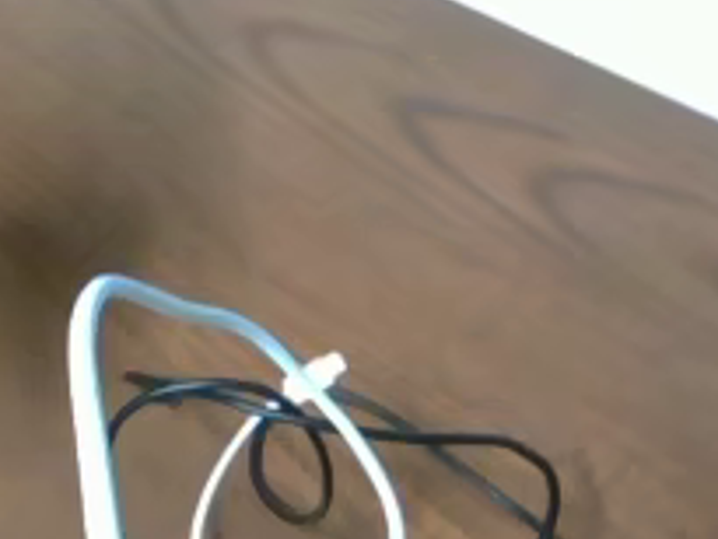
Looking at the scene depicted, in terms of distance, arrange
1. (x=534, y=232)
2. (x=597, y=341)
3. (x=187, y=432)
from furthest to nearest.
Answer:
(x=534, y=232) → (x=597, y=341) → (x=187, y=432)

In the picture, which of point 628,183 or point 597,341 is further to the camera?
point 628,183

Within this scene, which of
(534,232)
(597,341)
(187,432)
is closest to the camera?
(187,432)

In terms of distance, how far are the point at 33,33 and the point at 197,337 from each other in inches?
10.60

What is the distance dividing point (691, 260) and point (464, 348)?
0.452 feet

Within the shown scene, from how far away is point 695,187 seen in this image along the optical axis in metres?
0.69

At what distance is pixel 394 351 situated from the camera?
0.60 metres

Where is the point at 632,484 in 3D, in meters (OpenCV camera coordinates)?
(0.125, 0.103, 0.566)

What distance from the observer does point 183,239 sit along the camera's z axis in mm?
637

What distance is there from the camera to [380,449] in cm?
56.4

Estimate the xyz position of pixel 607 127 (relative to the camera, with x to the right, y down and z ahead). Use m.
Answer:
(0.138, -0.080, 0.718)

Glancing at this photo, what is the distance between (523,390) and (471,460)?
1.99 inches

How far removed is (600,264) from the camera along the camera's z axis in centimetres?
65.2

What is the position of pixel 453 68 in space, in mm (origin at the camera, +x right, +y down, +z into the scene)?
(53, -121, 740)

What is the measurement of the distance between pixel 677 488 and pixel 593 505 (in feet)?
0.14

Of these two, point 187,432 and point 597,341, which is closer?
point 187,432

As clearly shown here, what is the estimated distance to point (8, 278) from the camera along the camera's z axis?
0.61 metres

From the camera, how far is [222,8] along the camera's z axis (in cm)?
76.3

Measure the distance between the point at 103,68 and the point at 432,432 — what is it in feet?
1.06

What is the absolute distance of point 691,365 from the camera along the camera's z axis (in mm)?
614

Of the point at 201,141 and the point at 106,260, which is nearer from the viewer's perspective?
the point at 106,260

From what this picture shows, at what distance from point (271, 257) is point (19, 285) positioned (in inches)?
5.49

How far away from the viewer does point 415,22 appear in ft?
2.51
